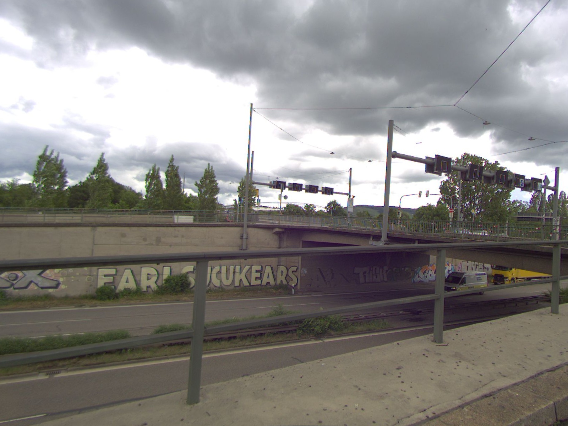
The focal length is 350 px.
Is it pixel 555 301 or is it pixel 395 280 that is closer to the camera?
pixel 555 301

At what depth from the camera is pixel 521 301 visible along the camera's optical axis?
110 ft

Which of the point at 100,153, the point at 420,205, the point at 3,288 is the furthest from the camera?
the point at 420,205

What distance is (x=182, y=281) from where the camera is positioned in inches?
1274

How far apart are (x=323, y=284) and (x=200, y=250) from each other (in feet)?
47.7

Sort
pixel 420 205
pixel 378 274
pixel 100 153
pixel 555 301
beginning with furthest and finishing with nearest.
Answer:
pixel 420 205 > pixel 378 274 > pixel 100 153 > pixel 555 301

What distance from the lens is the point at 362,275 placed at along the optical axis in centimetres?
4271

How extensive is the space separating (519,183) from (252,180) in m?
35.5

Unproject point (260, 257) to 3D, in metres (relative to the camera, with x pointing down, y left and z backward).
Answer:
(4.45, 2.46, -36.47)

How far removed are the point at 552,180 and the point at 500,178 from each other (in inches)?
436

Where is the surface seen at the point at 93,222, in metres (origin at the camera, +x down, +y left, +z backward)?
(0.73, 15.61, -29.85)

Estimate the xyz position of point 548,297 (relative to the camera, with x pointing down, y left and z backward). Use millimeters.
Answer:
(8807, -28605, -36047)

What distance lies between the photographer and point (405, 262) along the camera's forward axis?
46490 millimetres

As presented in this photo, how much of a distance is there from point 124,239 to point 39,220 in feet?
19.9

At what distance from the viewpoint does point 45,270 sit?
93.3ft

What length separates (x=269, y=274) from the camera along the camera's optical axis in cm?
3701

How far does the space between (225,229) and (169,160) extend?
768 inches

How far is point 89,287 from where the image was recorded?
29.8 m

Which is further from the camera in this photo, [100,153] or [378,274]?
[378,274]

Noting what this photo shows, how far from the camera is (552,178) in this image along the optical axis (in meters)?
36.4

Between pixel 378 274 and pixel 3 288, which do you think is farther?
pixel 378 274

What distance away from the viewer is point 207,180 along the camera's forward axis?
4520 centimetres

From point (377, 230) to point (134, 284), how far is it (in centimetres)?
2120
